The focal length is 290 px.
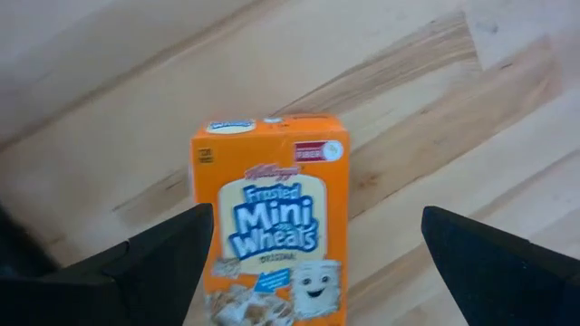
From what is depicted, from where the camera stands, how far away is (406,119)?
18.2cm

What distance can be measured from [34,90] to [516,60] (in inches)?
10.85

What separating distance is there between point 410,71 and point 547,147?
0.120 m

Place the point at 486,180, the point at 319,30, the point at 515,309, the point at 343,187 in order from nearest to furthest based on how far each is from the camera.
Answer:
the point at 515,309
the point at 343,187
the point at 319,30
the point at 486,180

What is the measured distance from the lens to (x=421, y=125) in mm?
184

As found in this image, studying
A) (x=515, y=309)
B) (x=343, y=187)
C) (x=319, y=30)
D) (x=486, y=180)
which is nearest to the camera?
(x=515, y=309)

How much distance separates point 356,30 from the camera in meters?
0.164

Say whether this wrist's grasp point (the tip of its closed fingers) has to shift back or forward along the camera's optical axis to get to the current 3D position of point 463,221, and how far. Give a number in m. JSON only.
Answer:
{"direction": "back", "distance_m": 0.020}

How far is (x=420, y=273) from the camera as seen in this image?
212mm

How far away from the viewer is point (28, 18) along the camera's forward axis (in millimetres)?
139

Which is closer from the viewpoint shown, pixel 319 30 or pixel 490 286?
pixel 490 286

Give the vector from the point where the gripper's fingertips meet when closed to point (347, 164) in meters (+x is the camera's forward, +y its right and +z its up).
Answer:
(0.025, 0.015, 0.020)

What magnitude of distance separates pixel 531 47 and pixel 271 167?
0.605 feet

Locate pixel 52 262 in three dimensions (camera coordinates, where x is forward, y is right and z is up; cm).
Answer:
(16.8, -13.9, -5.6)

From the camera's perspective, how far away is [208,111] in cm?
16.2

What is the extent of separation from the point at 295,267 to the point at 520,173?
0.579 ft

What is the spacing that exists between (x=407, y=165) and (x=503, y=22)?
10.3 cm

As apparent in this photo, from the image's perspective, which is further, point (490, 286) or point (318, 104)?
point (318, 104)

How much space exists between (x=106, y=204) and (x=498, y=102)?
0.249 meters

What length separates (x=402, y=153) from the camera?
18.7cm

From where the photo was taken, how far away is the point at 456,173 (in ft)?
0.645

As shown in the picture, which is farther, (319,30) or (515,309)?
(319,30)

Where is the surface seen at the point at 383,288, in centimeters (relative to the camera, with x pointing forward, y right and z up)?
(21.0, 6.6, -8.8)

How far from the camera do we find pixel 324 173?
13.5 cm

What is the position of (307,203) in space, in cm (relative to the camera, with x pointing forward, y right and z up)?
(13.7, 0.7, -1.7)

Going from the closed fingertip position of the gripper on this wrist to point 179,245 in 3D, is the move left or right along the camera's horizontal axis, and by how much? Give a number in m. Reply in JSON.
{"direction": "left", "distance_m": 0.041}

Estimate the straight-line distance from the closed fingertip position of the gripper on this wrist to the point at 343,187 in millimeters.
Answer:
32
